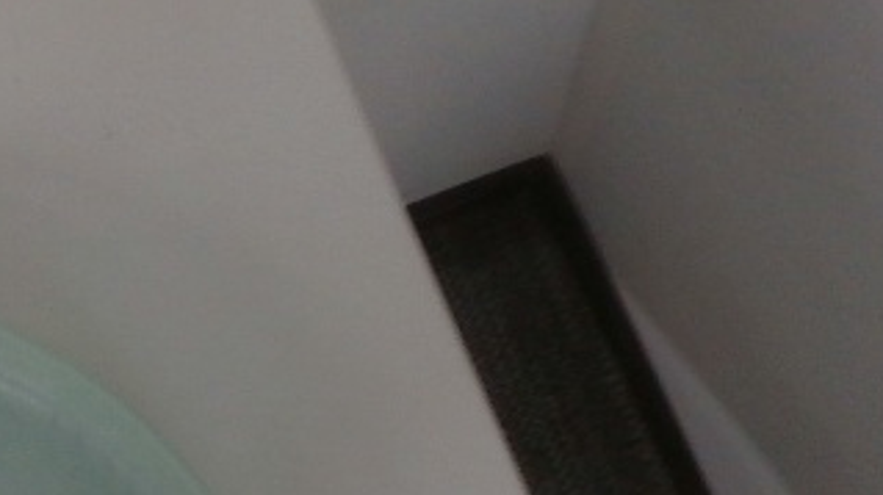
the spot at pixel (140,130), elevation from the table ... 0.0 centimeters.
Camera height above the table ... 22.2 centimeters.
